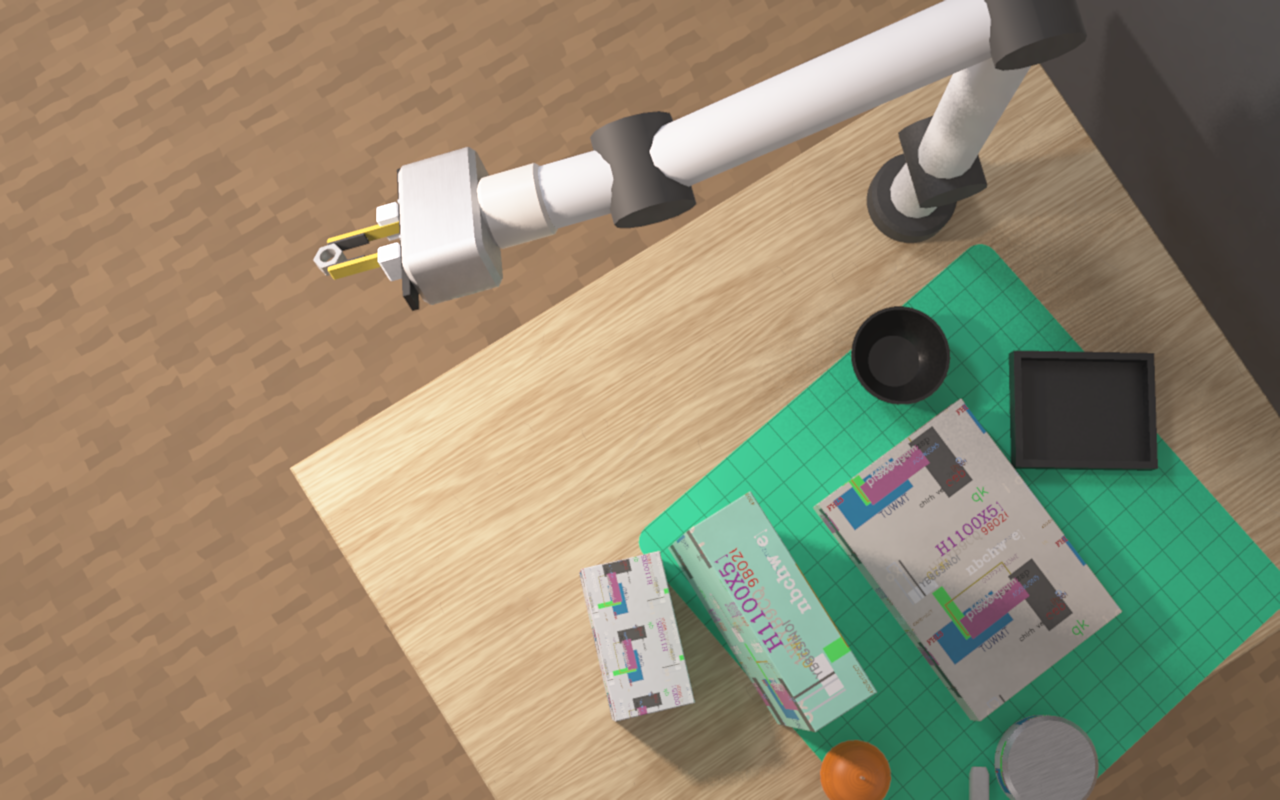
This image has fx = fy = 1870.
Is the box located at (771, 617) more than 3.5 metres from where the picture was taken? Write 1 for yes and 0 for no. 0
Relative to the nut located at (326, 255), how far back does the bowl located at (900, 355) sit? 0.35 metres
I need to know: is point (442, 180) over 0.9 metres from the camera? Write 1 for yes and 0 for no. 1
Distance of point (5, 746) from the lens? 2.32 metres
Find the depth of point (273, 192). 2.44 metres
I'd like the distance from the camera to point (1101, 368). 1.71 metres
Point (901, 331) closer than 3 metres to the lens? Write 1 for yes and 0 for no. 1
